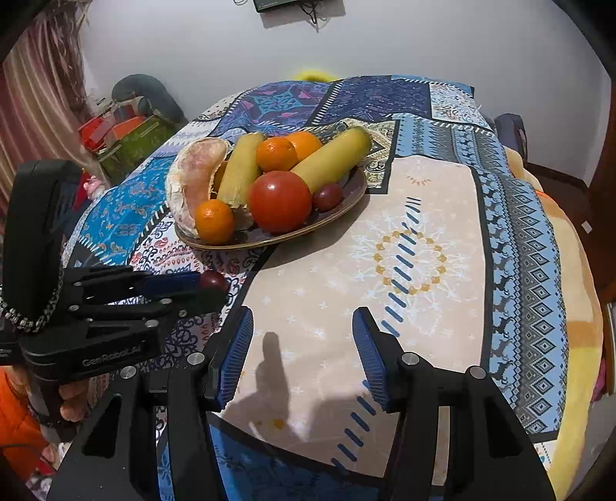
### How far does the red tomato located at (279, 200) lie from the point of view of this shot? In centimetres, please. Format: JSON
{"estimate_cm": 16.0}

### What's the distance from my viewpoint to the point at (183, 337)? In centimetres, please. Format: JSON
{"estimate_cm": 15.3}

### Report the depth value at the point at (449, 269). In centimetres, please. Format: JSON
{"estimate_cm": 14.2}

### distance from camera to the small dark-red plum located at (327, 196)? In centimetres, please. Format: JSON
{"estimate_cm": 18.8}

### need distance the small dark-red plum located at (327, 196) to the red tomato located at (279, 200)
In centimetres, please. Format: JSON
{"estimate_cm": 4.7}

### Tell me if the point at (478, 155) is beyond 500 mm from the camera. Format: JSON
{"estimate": false}

